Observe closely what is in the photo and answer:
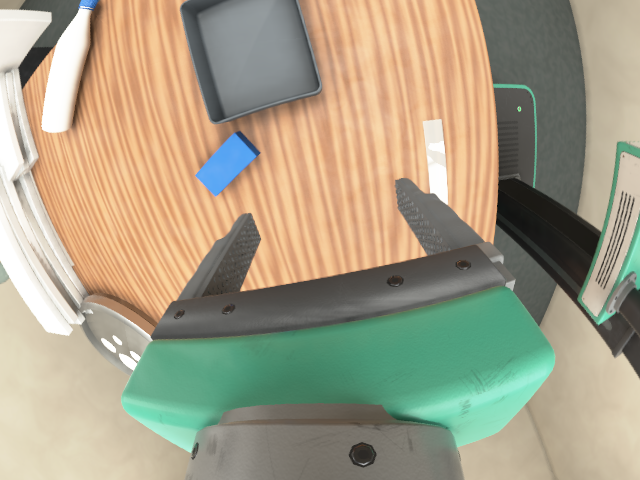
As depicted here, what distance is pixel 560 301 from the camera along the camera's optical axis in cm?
139.1

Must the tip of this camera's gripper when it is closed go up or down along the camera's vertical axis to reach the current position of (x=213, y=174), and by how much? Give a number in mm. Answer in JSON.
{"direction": "up", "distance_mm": 68}

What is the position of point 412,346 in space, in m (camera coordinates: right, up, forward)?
(0.019, -0.022, 0.048)

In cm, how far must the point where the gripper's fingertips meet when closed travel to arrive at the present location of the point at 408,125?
22.1

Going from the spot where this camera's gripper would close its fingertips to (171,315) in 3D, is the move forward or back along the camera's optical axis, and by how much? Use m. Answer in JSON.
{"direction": "back", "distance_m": 0.107}

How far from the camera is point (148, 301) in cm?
48.8

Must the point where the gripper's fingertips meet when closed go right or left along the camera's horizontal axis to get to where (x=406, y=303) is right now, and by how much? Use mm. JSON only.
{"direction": "right", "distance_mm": 18}

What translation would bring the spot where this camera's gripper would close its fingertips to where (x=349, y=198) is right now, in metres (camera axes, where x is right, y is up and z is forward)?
(0.040, 0.039, 0.185)

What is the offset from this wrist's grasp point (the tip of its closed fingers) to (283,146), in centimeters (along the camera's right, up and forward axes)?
(-5.3, 10.6, 14.8)

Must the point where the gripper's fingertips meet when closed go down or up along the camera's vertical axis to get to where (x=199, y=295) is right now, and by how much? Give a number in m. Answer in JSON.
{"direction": "down", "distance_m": 0.046}

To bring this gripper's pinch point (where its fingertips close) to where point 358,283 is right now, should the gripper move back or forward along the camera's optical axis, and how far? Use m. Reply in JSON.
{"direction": "back", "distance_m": 0.113}

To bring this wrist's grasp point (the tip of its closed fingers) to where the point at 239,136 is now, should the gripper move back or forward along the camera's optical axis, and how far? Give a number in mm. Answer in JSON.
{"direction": "forward", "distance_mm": 120}

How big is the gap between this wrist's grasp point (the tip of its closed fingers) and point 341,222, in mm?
206

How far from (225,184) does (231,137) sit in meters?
0.066

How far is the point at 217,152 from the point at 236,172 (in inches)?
1.51

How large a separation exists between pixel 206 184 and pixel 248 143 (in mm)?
83

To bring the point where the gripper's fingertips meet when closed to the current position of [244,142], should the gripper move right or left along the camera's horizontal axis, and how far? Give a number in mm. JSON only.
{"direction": "left", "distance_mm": 101}

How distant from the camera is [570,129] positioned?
0.877m

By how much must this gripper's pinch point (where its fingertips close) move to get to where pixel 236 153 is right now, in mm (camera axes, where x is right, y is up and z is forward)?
(-113, 92, 127)

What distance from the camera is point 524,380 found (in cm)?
3.3
